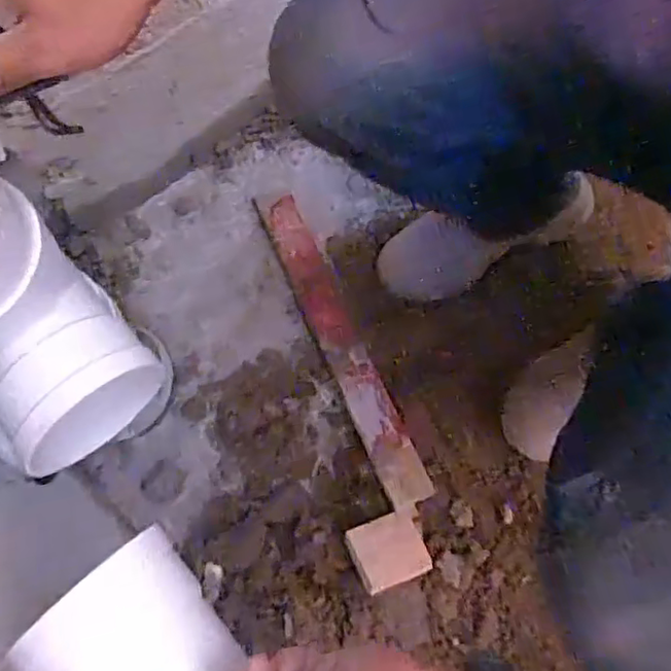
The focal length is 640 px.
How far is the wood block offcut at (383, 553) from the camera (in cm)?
69.5
